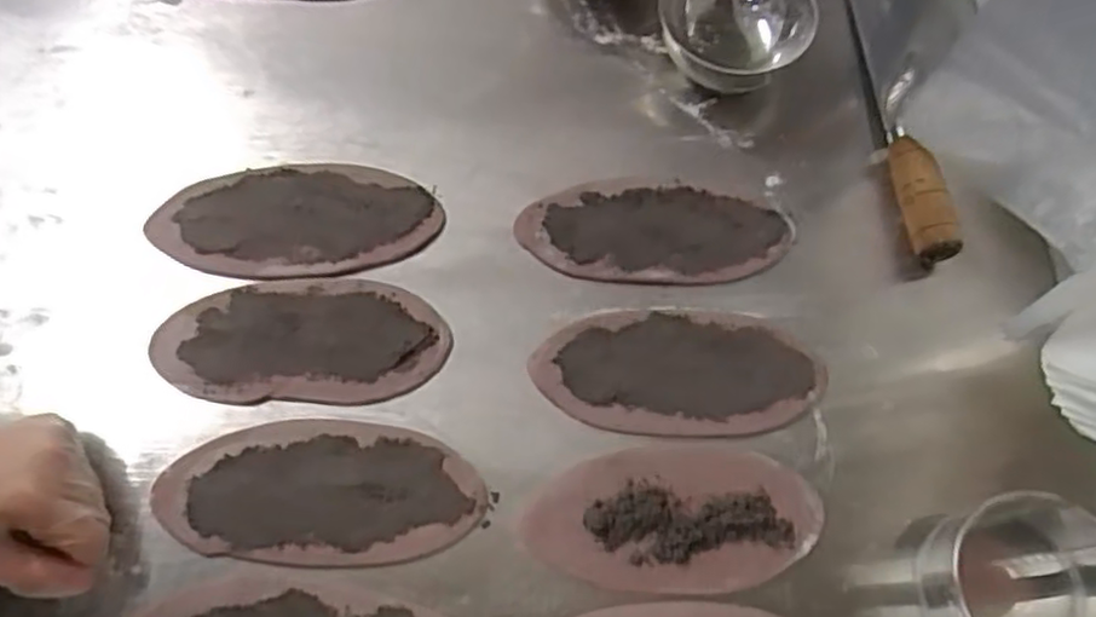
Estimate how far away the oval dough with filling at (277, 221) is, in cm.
55.1
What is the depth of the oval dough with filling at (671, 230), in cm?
55.7
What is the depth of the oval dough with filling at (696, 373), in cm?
51.8
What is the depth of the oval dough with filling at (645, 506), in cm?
48.1
